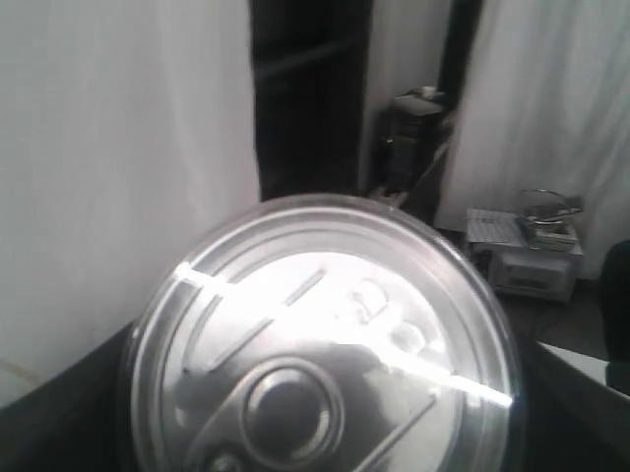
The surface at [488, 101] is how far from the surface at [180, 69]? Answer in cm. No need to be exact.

Approximately 182 centimeters.

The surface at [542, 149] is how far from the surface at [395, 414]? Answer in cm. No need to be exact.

Approximately 235 centimeters.

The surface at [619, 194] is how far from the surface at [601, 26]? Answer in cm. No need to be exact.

Approximately 67 centimeters.

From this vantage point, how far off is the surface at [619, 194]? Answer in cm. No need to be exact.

Estimated at 201 centimeters.

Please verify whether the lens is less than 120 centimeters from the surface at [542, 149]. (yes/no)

no

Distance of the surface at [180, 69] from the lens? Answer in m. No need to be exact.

0.70 meters, roughly.

